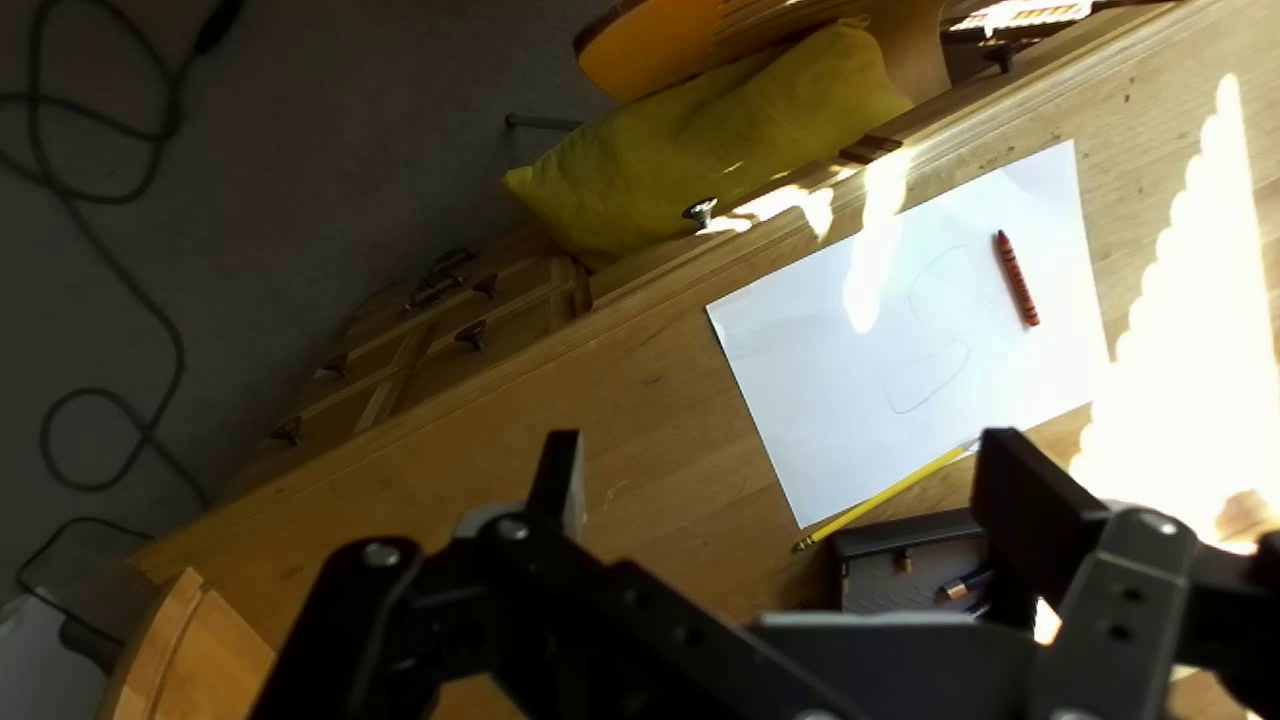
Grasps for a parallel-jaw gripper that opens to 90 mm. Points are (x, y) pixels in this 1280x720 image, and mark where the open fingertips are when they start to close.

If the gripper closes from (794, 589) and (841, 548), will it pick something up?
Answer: No

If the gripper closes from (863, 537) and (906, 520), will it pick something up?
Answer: No

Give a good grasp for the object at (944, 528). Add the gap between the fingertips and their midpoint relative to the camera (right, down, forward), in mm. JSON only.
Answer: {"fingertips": [[818, 610], [866, 571]], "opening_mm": 54, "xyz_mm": [170, 196, 632]}

